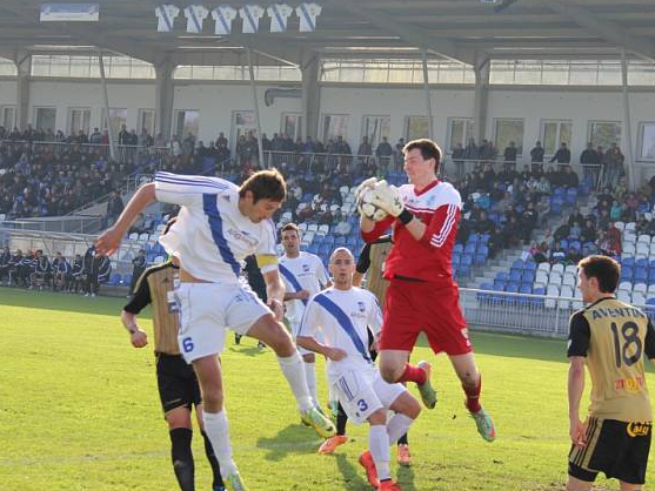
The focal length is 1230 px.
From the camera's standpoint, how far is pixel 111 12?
36.9 meters

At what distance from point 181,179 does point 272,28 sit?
25.6 m

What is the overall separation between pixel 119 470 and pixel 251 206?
2474mm

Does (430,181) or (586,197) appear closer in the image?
(430,181)

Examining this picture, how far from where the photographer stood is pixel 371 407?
9018mm

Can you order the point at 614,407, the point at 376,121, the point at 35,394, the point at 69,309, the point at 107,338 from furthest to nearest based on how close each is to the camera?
the point at 376,121 → the point at 69,309 → the point at 107,338 → the point at 35,394 → the point at 614,407

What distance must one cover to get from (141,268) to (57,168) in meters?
11.0

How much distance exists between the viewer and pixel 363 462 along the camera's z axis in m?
8.97

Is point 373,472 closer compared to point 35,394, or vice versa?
point 373,472

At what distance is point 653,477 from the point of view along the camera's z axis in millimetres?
9977

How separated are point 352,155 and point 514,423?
25562mm

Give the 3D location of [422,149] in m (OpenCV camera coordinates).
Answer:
(0.70, -0.70, 9.06)

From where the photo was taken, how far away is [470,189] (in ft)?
111

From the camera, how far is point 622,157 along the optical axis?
34.0 meters

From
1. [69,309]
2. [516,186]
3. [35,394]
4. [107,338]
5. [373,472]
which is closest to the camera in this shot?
[373,472]

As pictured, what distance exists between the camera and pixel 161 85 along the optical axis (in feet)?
141

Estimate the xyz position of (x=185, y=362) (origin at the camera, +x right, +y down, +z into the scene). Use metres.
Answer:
(-0.92, 0.75, 7.96)

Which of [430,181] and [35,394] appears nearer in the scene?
[430,181]

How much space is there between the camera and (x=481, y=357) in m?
20.9

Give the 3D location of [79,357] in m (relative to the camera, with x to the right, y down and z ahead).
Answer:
(-3.31, 1.50, 16.48)

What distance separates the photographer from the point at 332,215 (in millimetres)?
33966

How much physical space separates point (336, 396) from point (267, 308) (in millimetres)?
2660

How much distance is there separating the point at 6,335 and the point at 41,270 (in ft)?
49.4
